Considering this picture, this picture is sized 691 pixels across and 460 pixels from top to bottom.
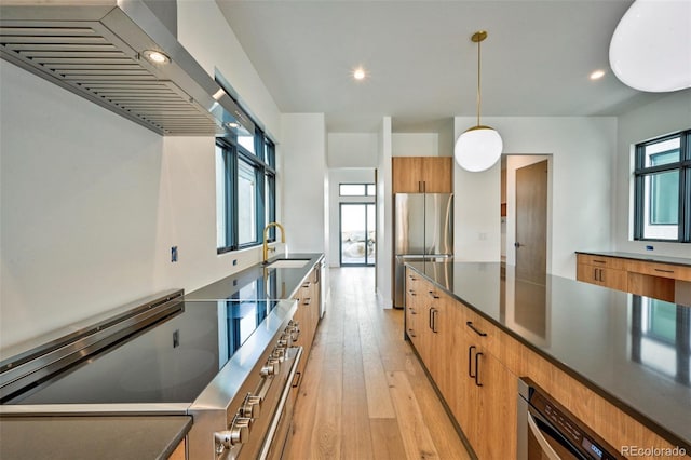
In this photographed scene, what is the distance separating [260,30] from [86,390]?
285 centimetres

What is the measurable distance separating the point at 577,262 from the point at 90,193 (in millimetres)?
6110

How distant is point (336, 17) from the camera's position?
2.42m

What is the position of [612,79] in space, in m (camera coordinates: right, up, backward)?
(3.29, 1.86, -3.54)

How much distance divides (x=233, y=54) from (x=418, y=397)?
3281mm

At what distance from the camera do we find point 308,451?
5.57 feet

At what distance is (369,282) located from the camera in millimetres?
6809

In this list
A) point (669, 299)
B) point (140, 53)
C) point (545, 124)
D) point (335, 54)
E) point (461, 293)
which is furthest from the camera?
point (545, 124)

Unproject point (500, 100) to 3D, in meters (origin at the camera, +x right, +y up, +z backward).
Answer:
(2.24, 1.86, -4.14)

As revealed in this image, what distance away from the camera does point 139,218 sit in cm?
140

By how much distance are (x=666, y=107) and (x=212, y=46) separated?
5.79 metres

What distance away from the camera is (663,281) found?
3824 millimetres

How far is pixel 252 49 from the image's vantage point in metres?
2.82

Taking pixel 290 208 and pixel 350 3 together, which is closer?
pixel 350 3

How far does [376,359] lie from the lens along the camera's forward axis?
9.46ft

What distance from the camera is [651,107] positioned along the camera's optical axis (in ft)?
13.9

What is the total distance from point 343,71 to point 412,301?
105 inches

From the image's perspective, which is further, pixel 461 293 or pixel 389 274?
pixel 389 274

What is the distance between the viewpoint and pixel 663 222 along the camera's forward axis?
418cm

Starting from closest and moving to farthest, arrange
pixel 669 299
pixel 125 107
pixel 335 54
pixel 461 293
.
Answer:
pixel 125 107
pixel 461 293
pixel 335 54
pixel 669 299

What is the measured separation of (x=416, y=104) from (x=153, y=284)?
401cm

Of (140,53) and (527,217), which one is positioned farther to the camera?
(527,217)

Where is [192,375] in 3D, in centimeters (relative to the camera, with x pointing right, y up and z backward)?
(-42, -40, -79)
